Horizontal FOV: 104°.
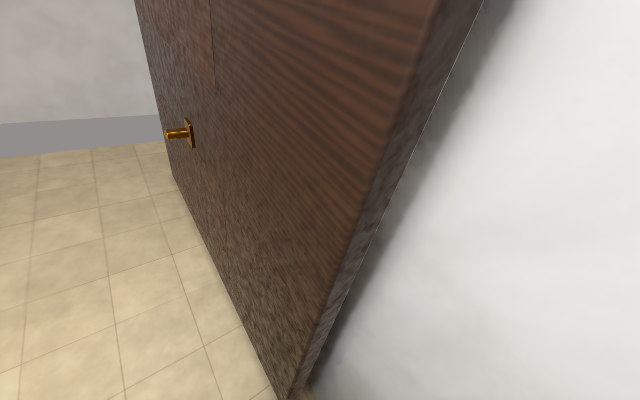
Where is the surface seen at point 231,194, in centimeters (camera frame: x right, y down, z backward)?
(-38.4, -2.4, -108.4)

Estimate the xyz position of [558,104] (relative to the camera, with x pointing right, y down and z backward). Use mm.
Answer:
(333, -133, -349)

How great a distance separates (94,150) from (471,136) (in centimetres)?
371.4

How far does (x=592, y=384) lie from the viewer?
40.0cm

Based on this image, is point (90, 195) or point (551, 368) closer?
point (551, 368)

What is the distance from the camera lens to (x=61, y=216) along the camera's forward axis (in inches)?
81.85

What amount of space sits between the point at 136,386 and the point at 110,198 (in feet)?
5.604

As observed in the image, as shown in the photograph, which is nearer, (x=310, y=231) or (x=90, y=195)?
(x=310, y=231)

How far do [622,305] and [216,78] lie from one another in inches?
42.99

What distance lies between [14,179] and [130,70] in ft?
6.004

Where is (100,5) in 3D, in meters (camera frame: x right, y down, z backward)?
(-2.456, -2.177, -2.798)

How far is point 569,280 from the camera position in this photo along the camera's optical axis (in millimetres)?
389

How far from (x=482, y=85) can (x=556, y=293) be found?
361mm

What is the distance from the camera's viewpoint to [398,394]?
816 mm

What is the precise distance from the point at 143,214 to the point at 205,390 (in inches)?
62.48

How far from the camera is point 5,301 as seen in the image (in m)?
1.538

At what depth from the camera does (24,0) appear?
2.491m

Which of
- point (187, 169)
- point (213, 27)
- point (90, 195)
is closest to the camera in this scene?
point (213, 27)

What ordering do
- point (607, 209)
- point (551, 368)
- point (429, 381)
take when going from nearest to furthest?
point (607, 209) < point (551, 368) < point (429, 381)

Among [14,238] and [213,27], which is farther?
[14,238]

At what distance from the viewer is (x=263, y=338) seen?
4.271 ft

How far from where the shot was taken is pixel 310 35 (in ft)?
1.428

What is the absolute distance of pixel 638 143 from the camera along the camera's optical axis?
303mm
